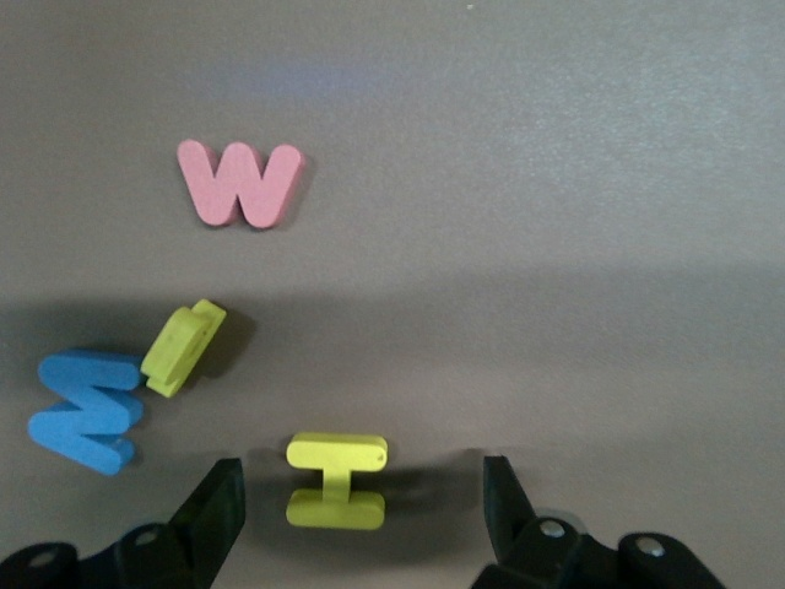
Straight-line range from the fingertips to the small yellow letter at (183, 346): 0.074 m.
